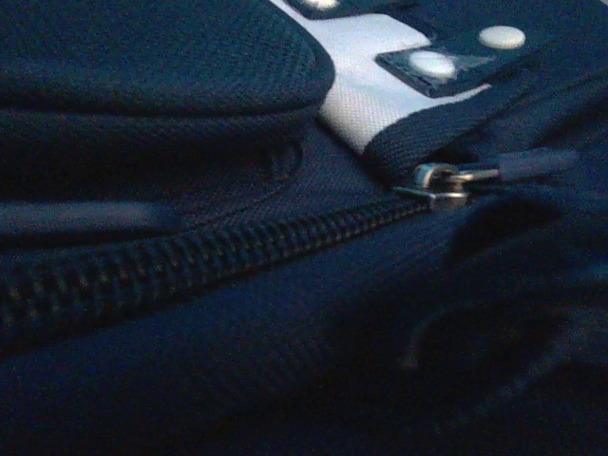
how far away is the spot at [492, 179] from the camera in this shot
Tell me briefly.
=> The estimated depth of the spot at [492, 179] from the camera is 10.7 centimeters.
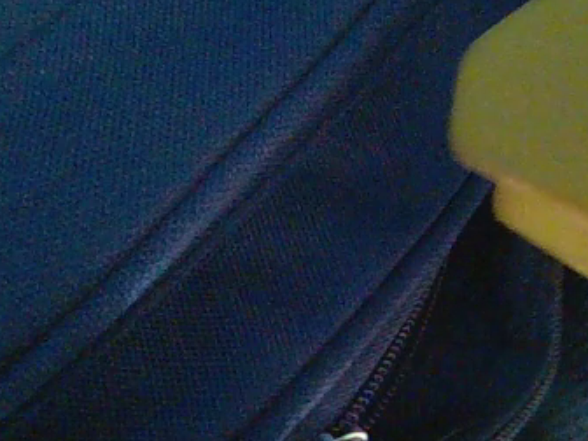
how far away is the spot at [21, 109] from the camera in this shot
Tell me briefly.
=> The estimated depth of the spot at [21, 109] from the camera is 9.3 centimeters.
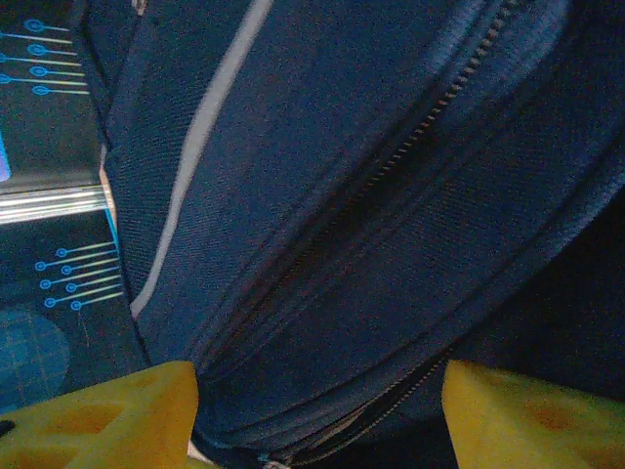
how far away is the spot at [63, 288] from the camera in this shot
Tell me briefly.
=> The estimated depth of the spot at [63, 288] from the camera is 73.5 centimeters.
